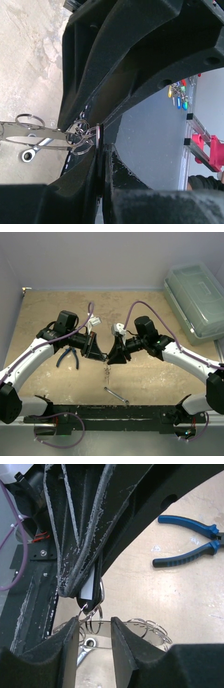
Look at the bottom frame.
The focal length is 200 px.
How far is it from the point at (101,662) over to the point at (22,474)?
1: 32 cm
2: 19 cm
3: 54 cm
1
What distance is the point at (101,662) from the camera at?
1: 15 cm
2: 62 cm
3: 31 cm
3
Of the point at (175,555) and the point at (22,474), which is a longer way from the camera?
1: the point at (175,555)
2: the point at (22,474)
1
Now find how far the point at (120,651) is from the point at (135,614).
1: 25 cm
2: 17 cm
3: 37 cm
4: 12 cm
1
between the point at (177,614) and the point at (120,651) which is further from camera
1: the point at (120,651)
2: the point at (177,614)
2
